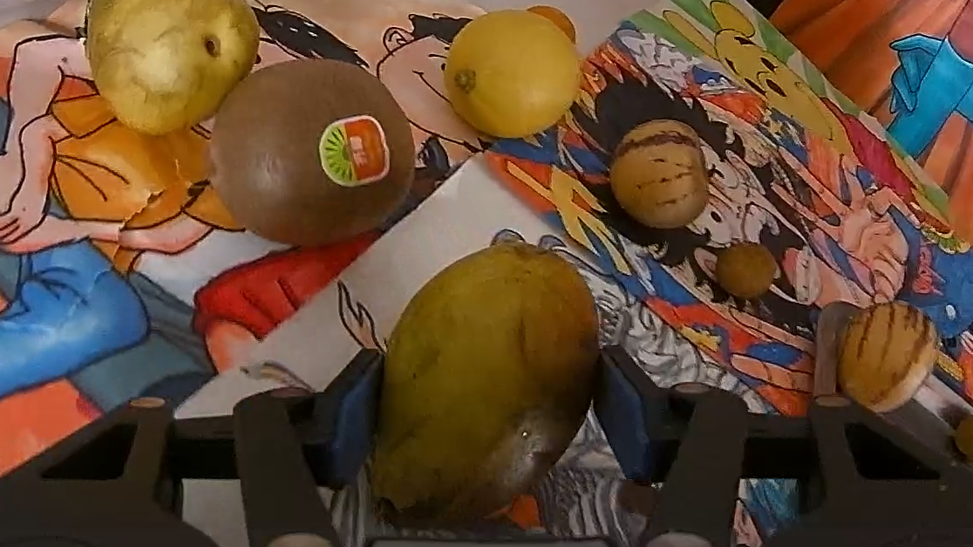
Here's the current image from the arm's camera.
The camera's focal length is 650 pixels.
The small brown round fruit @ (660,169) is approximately 4 cm in width.
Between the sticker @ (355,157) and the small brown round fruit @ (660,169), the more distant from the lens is the small brown round fruit.
